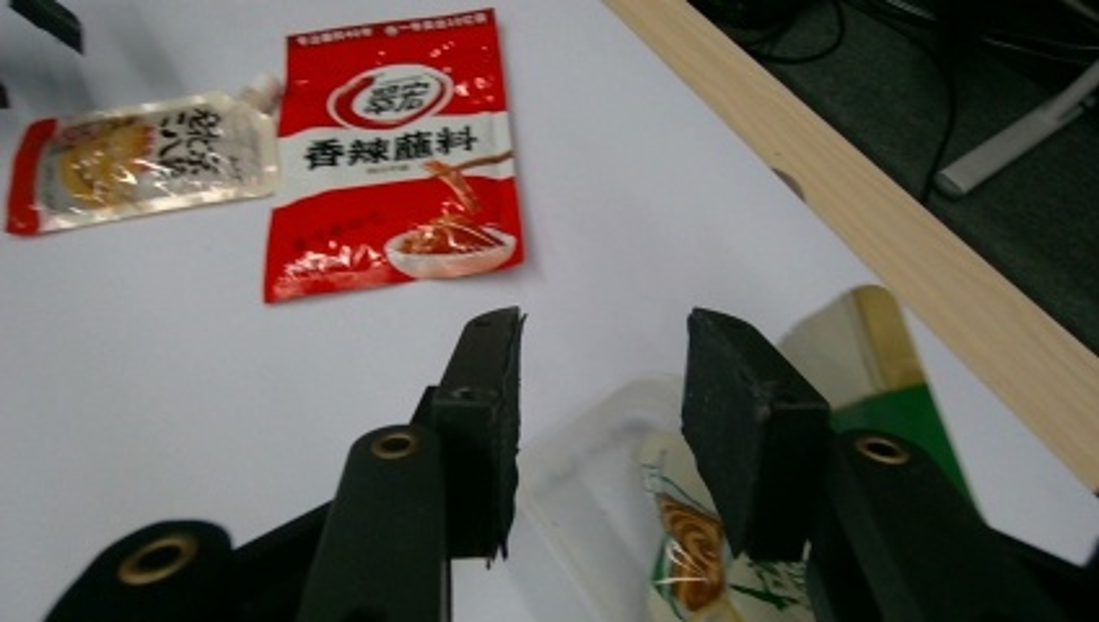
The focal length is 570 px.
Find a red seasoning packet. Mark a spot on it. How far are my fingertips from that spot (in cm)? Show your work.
Where the fingertips would meet: at (593, 344), depth ≈ 11.2 cm
Red seasoning packet: at (397, 213), depth ≈ 33.7 cm
Forward = object depth - fingertip depth = 33.7 - 11.2 = 22.5 cm
Right of the fingertips ≈ -9.9 cm
Down from the fingertips ≈ -6.5 cm
Total distance = sqrt(forward^2 + right^2 + down^2) = sqrt(22.5^2 + (-9.9)^2 + (-6.5)^2) = 25.4 cm
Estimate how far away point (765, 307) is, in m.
0.34
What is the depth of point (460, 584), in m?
0.27
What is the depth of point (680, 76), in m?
0.45
